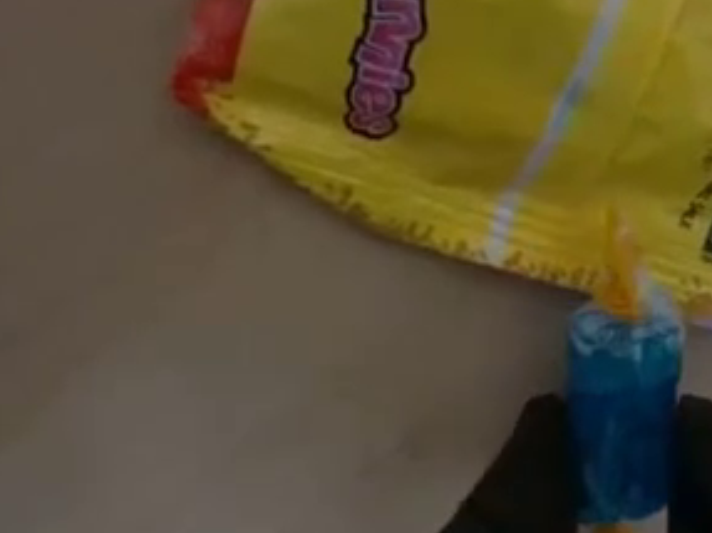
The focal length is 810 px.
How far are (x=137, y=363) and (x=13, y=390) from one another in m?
0.01

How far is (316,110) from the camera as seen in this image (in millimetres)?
83

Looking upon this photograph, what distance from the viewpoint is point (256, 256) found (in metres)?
0.09

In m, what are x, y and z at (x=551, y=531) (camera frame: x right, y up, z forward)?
(0.017, -0.023, 0.067)

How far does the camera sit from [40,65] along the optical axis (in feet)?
0.28

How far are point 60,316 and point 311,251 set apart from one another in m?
0.03

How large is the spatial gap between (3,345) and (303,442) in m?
0.03

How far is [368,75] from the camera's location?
80 millimetres

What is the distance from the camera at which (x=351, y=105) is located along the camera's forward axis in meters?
0.08

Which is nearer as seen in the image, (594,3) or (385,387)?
(594,3)

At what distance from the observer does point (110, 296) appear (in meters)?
0.09

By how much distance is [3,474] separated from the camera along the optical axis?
97mm

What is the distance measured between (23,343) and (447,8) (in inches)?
2.22

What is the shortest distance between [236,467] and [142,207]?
0.03 metres

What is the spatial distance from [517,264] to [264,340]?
3.0cm

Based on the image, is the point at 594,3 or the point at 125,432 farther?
the point at 125,432

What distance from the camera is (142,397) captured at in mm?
96

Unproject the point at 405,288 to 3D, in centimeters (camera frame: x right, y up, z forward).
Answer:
(0.6, -0.3, 9.5)

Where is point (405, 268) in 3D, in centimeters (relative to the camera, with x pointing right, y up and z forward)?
(0.6, 0.0, 9.4)

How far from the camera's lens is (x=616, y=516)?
0.302 feet
